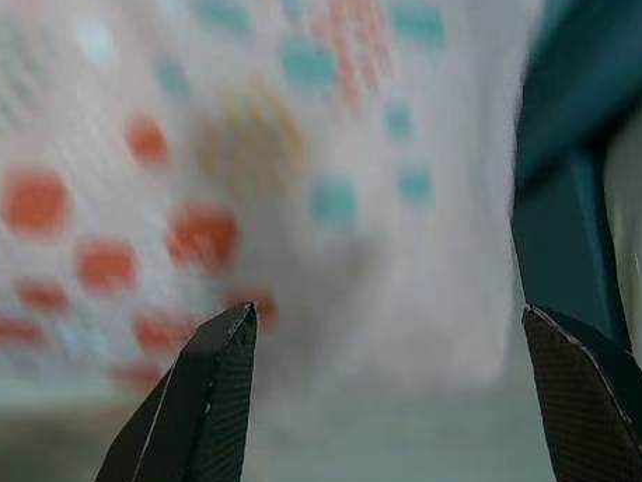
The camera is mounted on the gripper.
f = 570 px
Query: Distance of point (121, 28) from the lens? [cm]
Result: Approx. 28.1 centimeters
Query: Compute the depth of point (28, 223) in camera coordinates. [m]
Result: Approx. 0.276 meters
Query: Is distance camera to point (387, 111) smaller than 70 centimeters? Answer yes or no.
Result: Yes
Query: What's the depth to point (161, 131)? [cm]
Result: Approx. 28.6 centimeters
